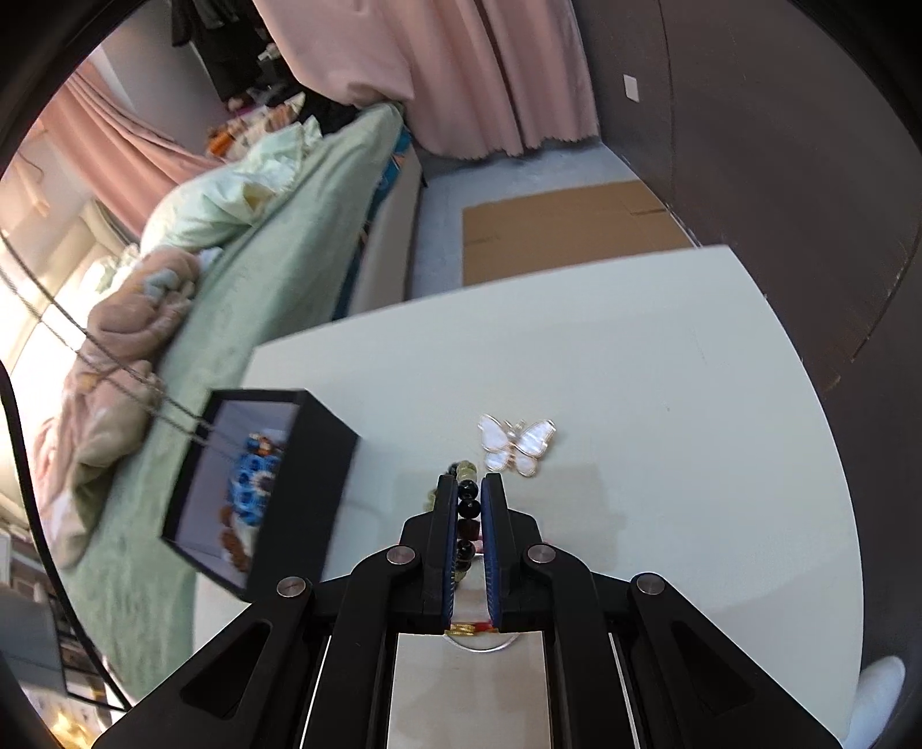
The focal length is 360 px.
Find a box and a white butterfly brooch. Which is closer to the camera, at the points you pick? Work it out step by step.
Box: pixel (274, 492), depth: about 15.2 cm
White butterfly brooch: pixel (507, 443), depth: about 18.5 cm
Depths: 15.2 < 18.5
Answer: box
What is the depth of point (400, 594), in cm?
6.5
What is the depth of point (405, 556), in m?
0.07
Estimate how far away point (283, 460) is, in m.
0.16
